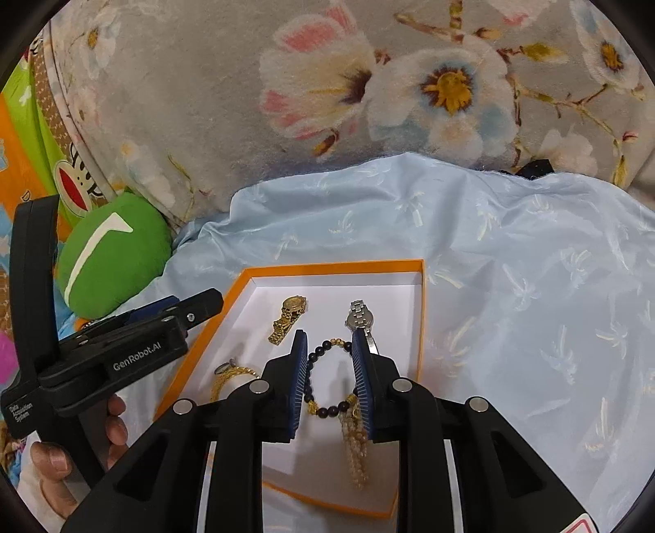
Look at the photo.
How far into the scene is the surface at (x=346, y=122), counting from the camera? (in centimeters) 30.6 cm
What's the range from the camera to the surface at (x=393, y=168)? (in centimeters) 30.9 cm
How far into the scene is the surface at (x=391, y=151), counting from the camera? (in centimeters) 33.1 cm
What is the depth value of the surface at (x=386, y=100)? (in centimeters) 26.8 cm
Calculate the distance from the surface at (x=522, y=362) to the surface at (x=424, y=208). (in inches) 7.7 in
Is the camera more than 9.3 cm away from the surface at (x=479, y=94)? yes
